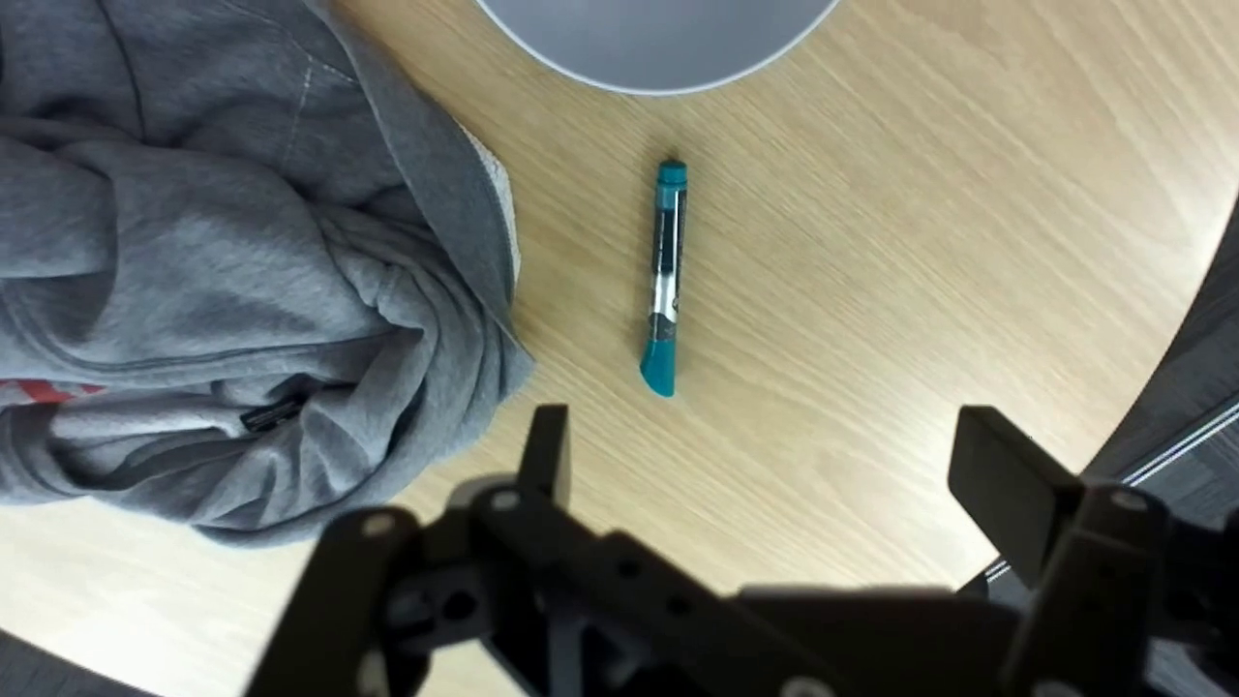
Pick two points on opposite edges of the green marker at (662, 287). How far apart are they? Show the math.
True size ≈ 13.1 cm
Edge pixels: (656, 392), (671, 160)
Size in pixels = √((671 − 656)² + (392 − 160)²) = 232 px
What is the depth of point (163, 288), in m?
0.30
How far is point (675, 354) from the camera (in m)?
0.41
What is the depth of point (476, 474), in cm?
46.5
